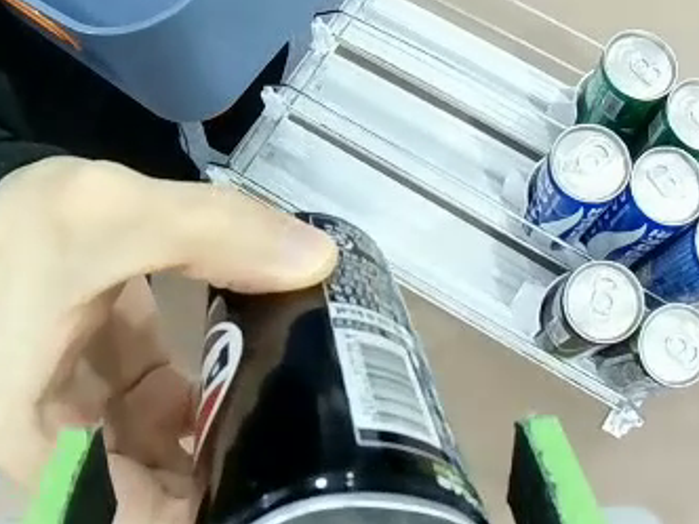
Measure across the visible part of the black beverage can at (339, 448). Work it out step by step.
Physical span ≈ 4.4 cm
Edge pixels: (201, 448), (455, 448)
Apparent span = 455 − 201 = 254 px
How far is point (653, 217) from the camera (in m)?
0.43
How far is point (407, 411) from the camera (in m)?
0.12
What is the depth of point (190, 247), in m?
0.17
